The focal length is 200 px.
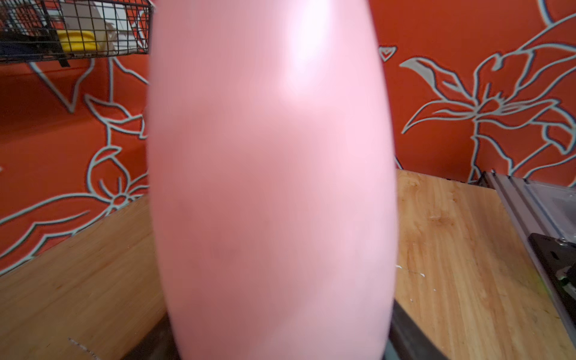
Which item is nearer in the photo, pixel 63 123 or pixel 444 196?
pixel 63 123

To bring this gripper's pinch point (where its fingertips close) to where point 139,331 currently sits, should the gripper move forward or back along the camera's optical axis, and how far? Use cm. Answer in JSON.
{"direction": "forward", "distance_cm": 14.3}

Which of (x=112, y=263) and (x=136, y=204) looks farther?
(x=136, y=204)

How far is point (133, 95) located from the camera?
0.44 meters

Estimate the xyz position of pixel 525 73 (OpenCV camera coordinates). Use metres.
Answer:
(0.475, -0.192, 0.408)

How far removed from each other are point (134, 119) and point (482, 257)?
69.9cm

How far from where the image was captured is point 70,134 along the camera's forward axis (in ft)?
1.18

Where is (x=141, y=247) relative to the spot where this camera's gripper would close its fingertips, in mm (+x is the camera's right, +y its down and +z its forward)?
(-252, 64, 241)

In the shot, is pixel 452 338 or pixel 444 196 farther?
pixel 444 196

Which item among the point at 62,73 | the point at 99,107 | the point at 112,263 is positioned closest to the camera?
the point at 112,263

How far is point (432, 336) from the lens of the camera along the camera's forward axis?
0.753 feet

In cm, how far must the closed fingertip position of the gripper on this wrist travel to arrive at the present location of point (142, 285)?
29.7

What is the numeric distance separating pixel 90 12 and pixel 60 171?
0.882 feet

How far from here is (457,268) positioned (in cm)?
29.7

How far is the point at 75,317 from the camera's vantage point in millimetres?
251

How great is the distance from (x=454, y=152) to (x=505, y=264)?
307 millimetres

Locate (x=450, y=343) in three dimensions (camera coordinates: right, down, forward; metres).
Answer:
(0.176, 0.176, 0.224)

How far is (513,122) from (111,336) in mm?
790

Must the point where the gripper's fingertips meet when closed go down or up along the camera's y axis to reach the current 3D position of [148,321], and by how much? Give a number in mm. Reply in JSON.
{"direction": "down", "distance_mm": 118}

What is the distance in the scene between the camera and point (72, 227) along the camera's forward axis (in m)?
0.38

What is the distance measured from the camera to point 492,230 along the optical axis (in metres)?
0.35

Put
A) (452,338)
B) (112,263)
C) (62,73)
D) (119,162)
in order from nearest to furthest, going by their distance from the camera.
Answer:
(452,338) < (112,263) < (62,73) < (119,162)

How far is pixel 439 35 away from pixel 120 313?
727 mm

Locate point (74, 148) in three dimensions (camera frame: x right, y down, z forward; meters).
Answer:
(-0.395, -0.043, 0.366)

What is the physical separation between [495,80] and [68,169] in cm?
86.3

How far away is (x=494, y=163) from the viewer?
1.636ft

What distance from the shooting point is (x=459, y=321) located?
9.50 inches
